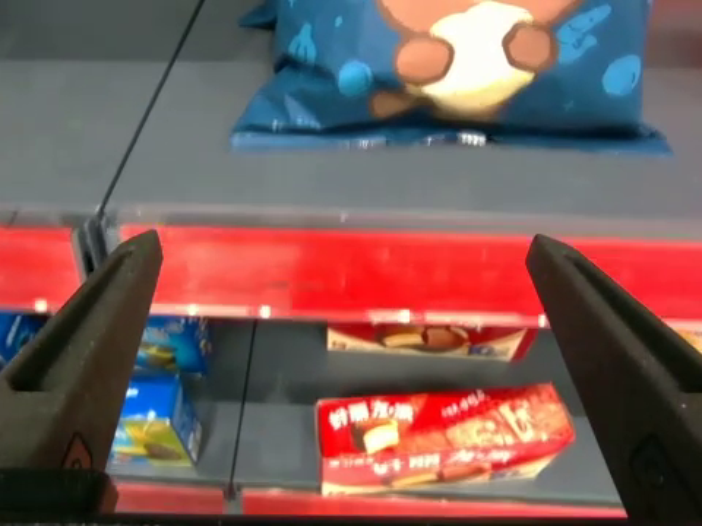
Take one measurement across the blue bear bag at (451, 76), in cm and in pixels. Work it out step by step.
Actual size ~ 16.3 cm
Opposite edges: (275, 76), (641, 76)
Apparent size = 641 - 275 = 366 px
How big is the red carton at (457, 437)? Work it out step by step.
Actual size ~ 24.6 cm
Opposite edges: (320, 447), (572, 430)
Apparent size = sqrt((572 - 320)**2 + (447 - 430)**2) = 253 px
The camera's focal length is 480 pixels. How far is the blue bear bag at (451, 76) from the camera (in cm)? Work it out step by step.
Depth = focal length * actual size / apparent size = 480 * 16.3 / 366 = 21.4 cm
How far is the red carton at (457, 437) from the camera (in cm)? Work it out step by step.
Depth = focal length * actual size / apparent size = 480 * 24.6 / 253 = 46.7 cm
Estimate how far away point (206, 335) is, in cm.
60.1
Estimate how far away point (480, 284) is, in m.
0.212
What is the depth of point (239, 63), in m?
0.287
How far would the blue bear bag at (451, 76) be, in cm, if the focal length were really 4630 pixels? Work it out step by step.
Depth = focal length * actual size / apparent size = 4630 * 16.3 / 366 = 206.2 cm
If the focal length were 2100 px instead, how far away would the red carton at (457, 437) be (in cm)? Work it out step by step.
Depth = focal length * actual size / apparent size = 2100 * 24.6 / 253 = 204.2 cm
